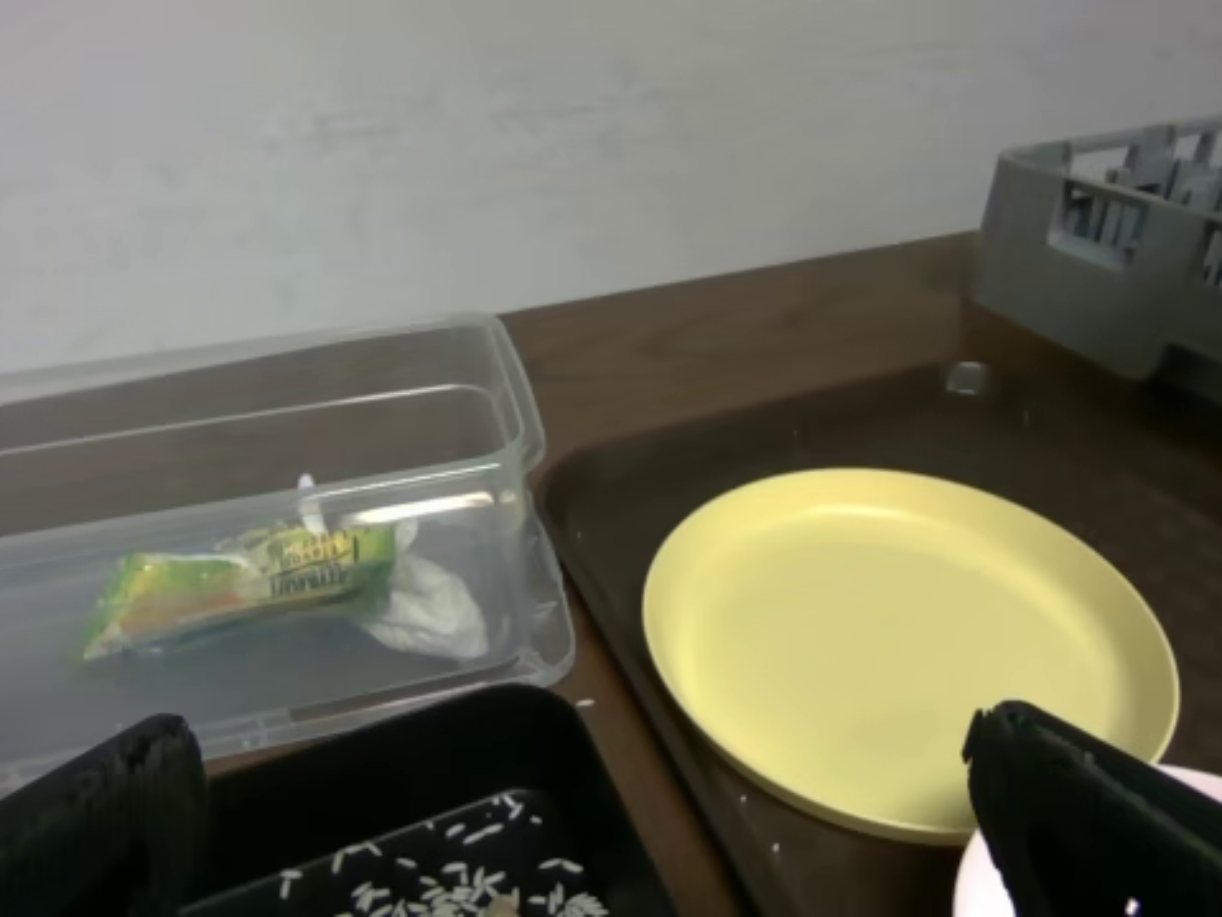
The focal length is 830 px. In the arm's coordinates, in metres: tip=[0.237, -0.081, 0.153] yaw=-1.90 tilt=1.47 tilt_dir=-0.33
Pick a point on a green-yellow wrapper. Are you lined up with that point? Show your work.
Green-yellow wrapper: at (276, 571)
Where the gripper would land if it went straight down: below the image
Error right in the image ≈ -0.123 m
Error up in the image ≈ 0.192 m
Image right, in the arm's axes = (cos(yaw), sin(yaw)) = (cos(-1.90), sin(-1.90)) = (-0.323, -0.946)
Image up, in the arm's axes = (-sin(yaw), cos(yaw)) = (0.946, -0.323)
Move = error right × image right + error up × image up = -0.123 × (-0.323, -0.946) + 0.192 × (0.946, -0.323) = (0.221, 0.054) m
Goal = tip + move = (0.237, -0.081) + (0.221, 0.054) = (0.458, -0.027) m
Distance to move = √(0.221² + 0.054²) = 0.228 m
Lined up (within 0.02 m)? 0.228 ≥ 0.02, so no
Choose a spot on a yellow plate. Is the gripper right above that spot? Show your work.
Yellow plate: at (869, 602)
Where the gripper would land if it went straight down: below the image
Error right in the image ≈ 0.116 m
Error up in the image ≈ 0.194 m
Image right, in the arm's axes = (cos(yaw), sin(yaw)) = (cos(-1.90), sin(-1.90)) = (-0.323, -0.946)
Image up, in the arm's axes = (-sin(yaw), cos(yaw)) = (0.946, -0.323)
Move = error right × image right + error up × image up = 0.116 × (-0.323, -0.946) + 0.194 × (0.946, -0.323) = (0.146, -0.172) m
Goal = tip + move = (0.237, -0.081) + (0.146, -0.172) = (0.383, -0.253) m
Distance to move = √(0.146² + (-0.172)²) = 0.226 m
Lined up (within 0.02 m)? 0.226 ≥ 0.02, so no
